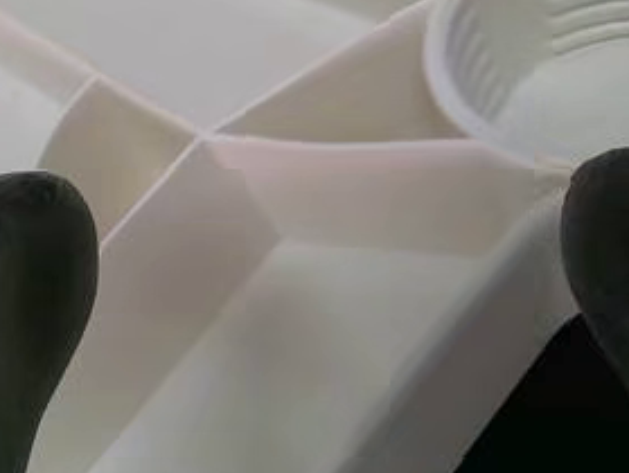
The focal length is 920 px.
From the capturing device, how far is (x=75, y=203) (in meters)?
0.102

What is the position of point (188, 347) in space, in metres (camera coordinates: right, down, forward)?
(-0.022, 0.019, 0.162)

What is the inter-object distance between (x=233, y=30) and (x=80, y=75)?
0.120 feet

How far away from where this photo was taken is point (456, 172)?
12.8 cm

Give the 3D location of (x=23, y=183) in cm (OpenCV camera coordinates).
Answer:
(-3.2, -0.6, 9.7)

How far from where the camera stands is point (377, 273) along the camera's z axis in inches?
6.10

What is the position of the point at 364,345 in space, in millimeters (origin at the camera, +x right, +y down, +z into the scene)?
(8, 17, 148)

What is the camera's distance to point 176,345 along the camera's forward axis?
161mm

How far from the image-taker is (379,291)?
0.152 m

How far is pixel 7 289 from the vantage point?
0.077m

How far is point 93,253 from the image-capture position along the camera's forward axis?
10.6 centimetres

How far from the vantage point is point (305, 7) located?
199 millimetres

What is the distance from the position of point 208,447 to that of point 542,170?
0.074m

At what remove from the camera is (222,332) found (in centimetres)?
16.3
